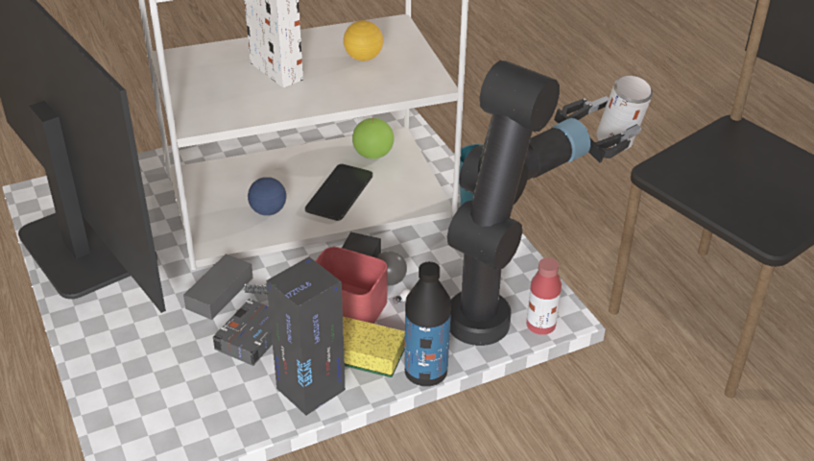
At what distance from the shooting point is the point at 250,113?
5.473 ft

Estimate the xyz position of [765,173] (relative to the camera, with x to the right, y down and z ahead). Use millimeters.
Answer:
(864, -138, 2590)

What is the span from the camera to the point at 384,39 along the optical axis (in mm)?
1850

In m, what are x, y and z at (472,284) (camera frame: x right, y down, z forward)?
(0.097, 0.080, 1.593)

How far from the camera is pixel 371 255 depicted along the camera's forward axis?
172.3cm

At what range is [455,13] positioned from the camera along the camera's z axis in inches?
163.05

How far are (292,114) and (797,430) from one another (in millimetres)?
1574

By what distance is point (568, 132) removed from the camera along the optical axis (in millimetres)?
1746

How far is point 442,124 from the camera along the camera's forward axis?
140.00 inches

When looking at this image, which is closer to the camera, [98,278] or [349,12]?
[98,278]

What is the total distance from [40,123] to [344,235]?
0.52 m

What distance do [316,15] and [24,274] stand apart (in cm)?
164.8

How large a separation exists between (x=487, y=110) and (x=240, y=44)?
547 millimetres

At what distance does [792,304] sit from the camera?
2.90 m

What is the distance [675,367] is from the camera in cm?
272.3

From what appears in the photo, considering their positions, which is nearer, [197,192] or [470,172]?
[470,172]

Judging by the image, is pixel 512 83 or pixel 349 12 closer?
pixel 512 83
